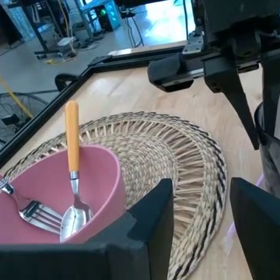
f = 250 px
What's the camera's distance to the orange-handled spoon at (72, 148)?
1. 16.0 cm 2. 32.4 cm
2. 32.4 cm

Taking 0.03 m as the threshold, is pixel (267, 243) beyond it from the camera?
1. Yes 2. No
1. Yes

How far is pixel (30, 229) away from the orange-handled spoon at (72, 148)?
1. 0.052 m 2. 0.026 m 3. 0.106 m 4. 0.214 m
3. 0.106 m

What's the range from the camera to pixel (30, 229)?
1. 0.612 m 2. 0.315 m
2. 0.315 m

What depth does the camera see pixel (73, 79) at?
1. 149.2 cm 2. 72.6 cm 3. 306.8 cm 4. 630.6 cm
2. 72.6 cm

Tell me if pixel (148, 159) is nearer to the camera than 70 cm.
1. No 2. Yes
2. Yes

